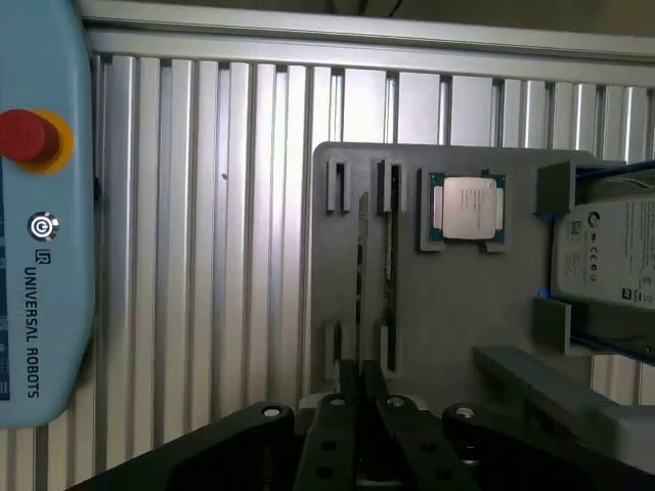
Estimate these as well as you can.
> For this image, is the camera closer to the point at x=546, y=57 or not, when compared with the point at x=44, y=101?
nope
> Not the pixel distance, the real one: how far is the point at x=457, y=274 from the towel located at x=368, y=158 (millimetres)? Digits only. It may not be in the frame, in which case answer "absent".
absent
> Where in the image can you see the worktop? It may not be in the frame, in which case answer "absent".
x=205, y=257
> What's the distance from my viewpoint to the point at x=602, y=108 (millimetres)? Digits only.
306
